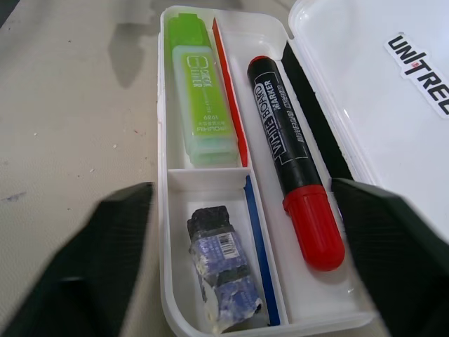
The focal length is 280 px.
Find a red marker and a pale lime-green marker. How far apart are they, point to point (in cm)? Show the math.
Red marker: at (306, 203), depth: about 12.1 cm
Pale lime-green marker: at (209, 133), depth: about 13.3 cm
Difference in the image plane: about 5.3 cm
Depth difference = 13.3 - 12.1 = 1.2 cm
Straight-line distance = sqrt(difference in the image plane^2 + depth difference^2) = sqrt(5.3^2 + 1.2^2) = 5.4 cm
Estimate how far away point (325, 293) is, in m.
0.12
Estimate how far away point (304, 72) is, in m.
0.17
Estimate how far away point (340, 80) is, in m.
0.16
